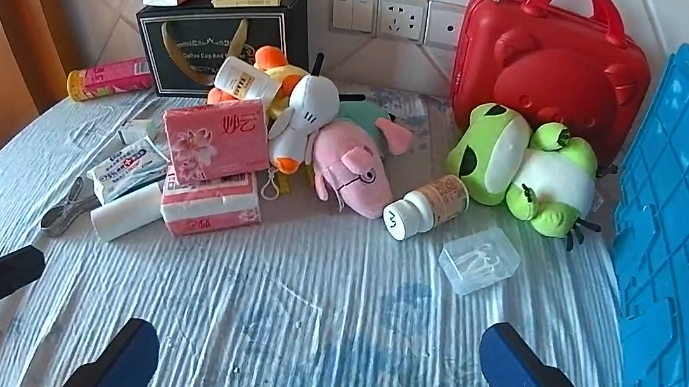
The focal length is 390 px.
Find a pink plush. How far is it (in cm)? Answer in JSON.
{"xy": [347, 158], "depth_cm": 43.6}
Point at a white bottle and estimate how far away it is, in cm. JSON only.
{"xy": [438, 201], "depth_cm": 44.6}
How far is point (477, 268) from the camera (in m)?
0.43
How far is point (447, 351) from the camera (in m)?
0.38
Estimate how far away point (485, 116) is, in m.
0.47
